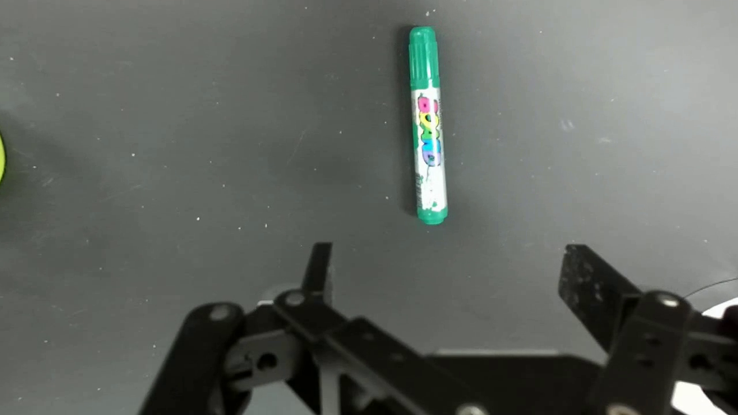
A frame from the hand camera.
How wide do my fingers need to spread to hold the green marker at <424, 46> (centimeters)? 1.7
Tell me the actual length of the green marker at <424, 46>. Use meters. 0.118
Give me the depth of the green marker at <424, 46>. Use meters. 0.238
